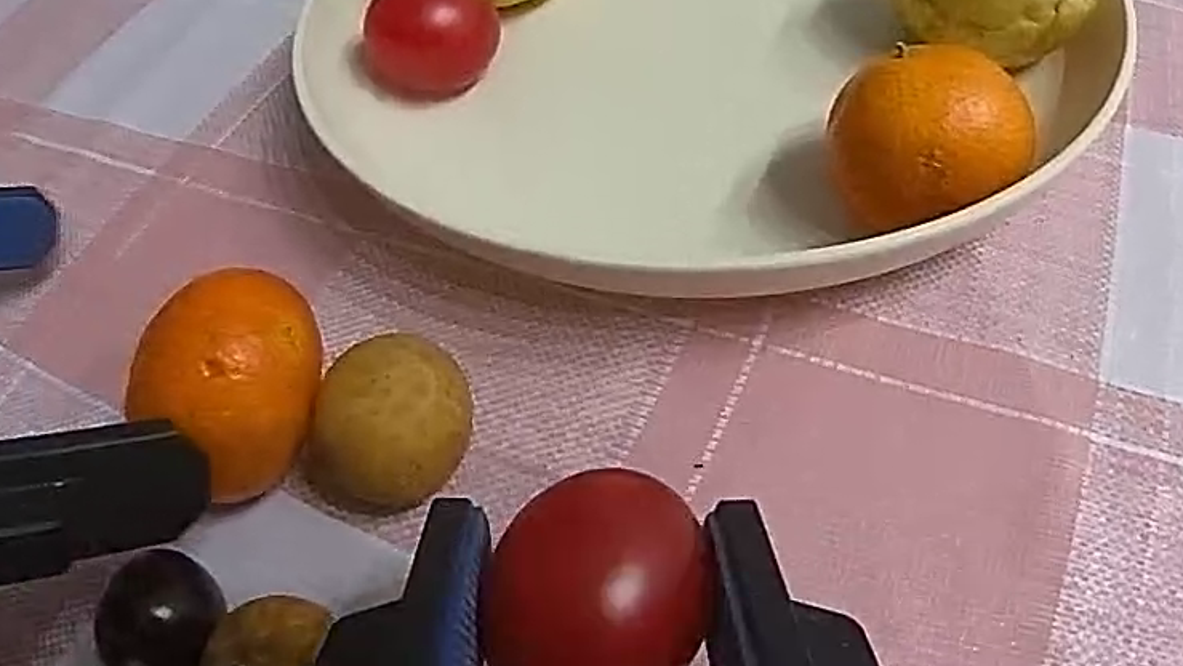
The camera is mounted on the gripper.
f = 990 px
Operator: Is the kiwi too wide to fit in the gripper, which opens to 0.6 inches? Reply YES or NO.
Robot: YES
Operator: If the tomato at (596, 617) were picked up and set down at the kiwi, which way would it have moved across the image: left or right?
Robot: left
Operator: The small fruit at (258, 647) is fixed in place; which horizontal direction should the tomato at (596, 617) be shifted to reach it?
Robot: left
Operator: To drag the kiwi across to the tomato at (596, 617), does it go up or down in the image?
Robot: down
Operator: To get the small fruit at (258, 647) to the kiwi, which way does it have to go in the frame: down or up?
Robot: up
